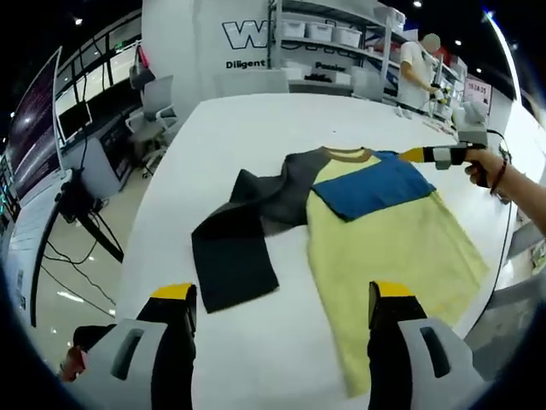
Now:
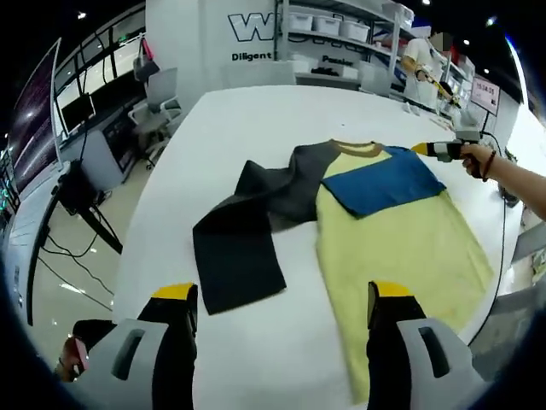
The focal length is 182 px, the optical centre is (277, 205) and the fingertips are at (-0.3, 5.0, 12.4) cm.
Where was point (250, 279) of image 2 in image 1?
[245, 280]
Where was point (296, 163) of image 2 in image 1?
[287, 171]
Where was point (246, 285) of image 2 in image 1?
[241, 286]
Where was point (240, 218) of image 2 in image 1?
[235, 223]
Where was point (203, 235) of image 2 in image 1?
[201, 240]
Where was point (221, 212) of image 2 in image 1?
[217, 218]
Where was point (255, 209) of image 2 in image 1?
[249, 215]
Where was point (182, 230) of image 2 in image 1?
[181, 236]
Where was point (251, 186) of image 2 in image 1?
[245, 194]
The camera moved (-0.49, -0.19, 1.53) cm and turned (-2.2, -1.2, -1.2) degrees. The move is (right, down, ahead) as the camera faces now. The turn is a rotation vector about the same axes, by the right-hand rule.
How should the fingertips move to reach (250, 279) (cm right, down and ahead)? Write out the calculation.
Match in image 1: (245, 280)
Lens distortion: small
Without the rotation = (245, 280) rotated by (2.2, 1.2, 1.2) degrees = (248, 271)
Parallax in y = 271 - 279 = -8 px, too small to triangulate
Depth ≈ 18.0 cm
Right of the camera ≈ -2.9 cm
Down from the camera ≈ 7.9 cm
Offset = (right, down, depth) - fingertips = (-2.9, 7.9, 18.0) - (-0.3, 5.0, 12.4) = (-2.6, 2.9, 5.6) cm
If I closed now, would that point be between the fingertips? no
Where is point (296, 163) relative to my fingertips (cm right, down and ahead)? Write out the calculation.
Match in image 1: (287, 171)
Lens distortion: small
Without the rotation = (287, 171) rotated by (2.2, 1.2, 1.2) degrees = (292, 164)
Parallax in x = 292 - 296 = -4 px, too small to triangulate
Depth ≈ 29.4 cm
Right of the camera ≈ 3.2 cm
Down from the camera ≈ -6.9 cm
Offset = (right, down, depth) - fingertips = (3.2, -6.9, 29.4) - (-0.3, 5.0, 12.4) = (3.5, -11.9, 17.0) cm
If I closed now, would that point be between the fingertips? no
